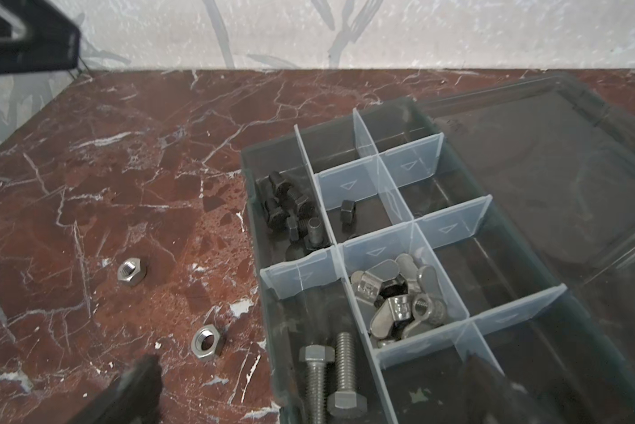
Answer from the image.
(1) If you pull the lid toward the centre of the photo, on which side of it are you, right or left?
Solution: Left.
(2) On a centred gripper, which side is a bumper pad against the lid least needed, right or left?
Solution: Left.
